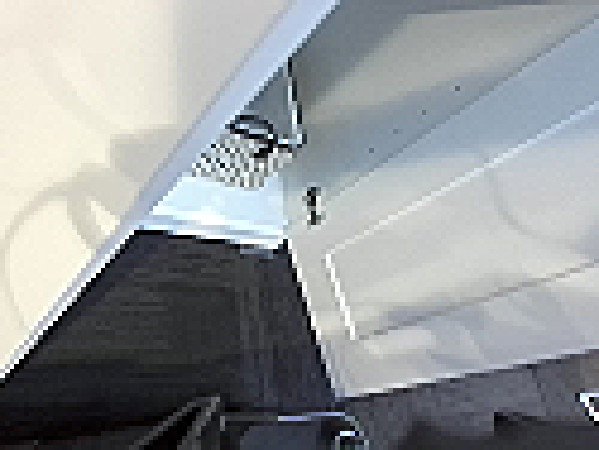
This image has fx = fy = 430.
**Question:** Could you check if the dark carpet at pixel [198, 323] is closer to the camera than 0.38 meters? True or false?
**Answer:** False

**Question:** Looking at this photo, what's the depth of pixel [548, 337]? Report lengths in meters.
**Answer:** 0.626 meters

